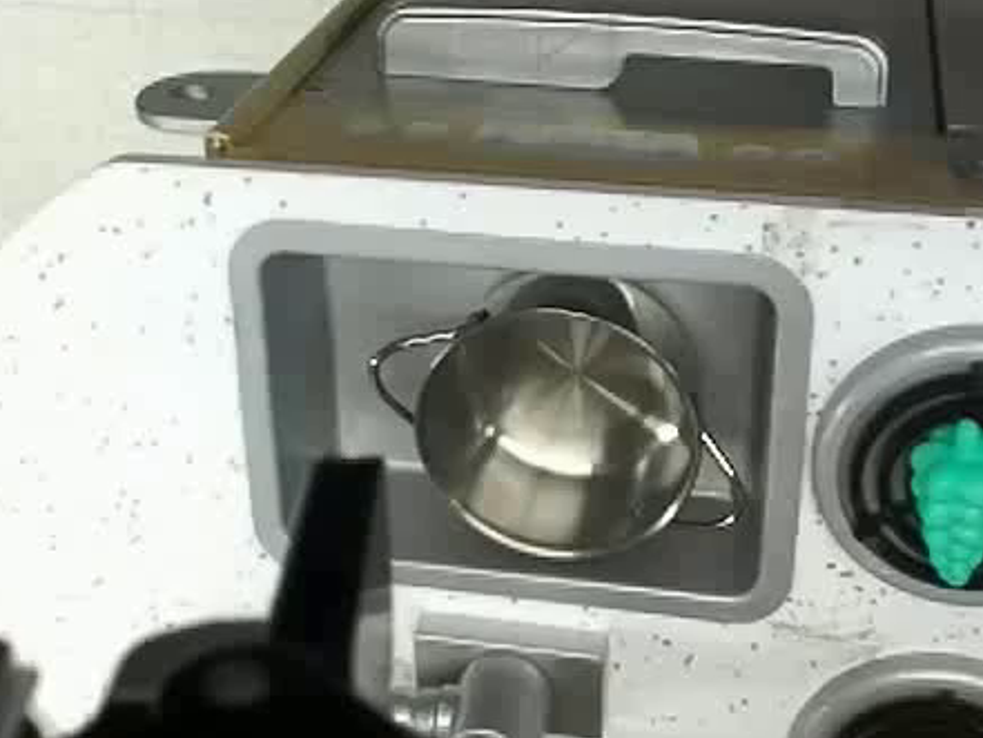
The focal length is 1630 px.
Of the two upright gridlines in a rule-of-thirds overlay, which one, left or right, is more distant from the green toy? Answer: Left.
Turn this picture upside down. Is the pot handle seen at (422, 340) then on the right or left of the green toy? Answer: Right.
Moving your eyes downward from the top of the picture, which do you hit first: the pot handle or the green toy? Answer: The pot handle.
